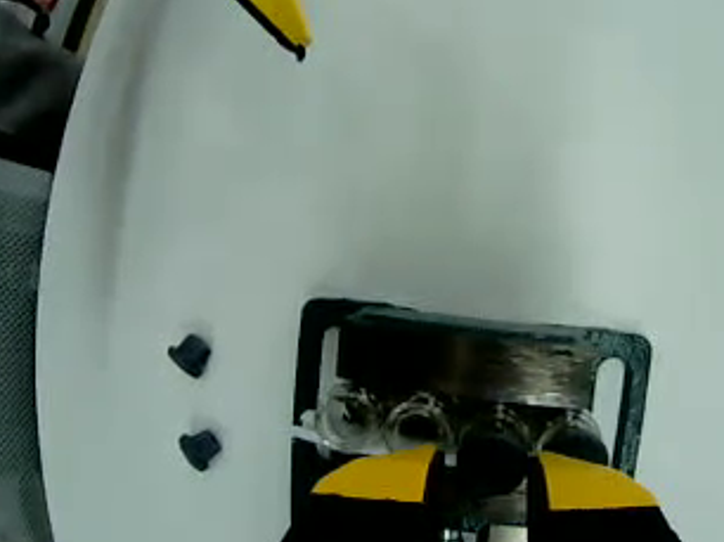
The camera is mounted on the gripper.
Input: Where along the depth axis is the surface at <145, 140>, counting from the camera? (Unit: cm) Round it. Use a full sentence.
Output: The surface at <145, 140> has a depth from the camera of 24 centimeters.
Input: what depth is the surface at <417, 462> at
(Unit: cm) Round it. Use a full sentence.
Output: The surface at <417, 462> appears at a camera distance of 10 centimeters.
Input: I want to know how far the surface at <356, 304> is from the camera. (Unit: cm) Round it. Use a full sentence.
Output: In camera coordinates, the surface at <356, 304> has a depth of 20 centimeters.
Input: Judging by depth only, is the surface at <507, 370> nearer to the viewer than the surface at <448, 114>? (Y/N)
Output: Y
Input: Based on this photo, what's the distance between the surface at <417, 462> and the surface at <507, 370>? (Unit: cm) Round it. Use a full sentence.
Output: Between the surface at <417, 462> and the surface at <507, 370>, the distance is 6 centimeters.
Input: closer one? the surface at <488, 337> / the surface at <185, 311>
Use a full sentence.
Output: When the surface at <488, 337> and the surface at <185, 311> are compared by distance to the camera, the closer is the surface at <488, 337>.
Input: How far are the surface at <145, 140> and the surface at <185, 311> from each other? (Unit: cm) Round it. Use a full sentence.
Output: Taking depth into account, the surface at <145, 140> and the surface at <185, 311> are 9 centimeters apart.
Input: Tell me the distance between the surface at <448, 114> and the surface at <356, 304>. (Unit: cm) Round it. Use a full sentence.
Output: In the real scene, the surface at <448, 114> and the surface at <356, 304> are separated by 9 centimeters, point to point.
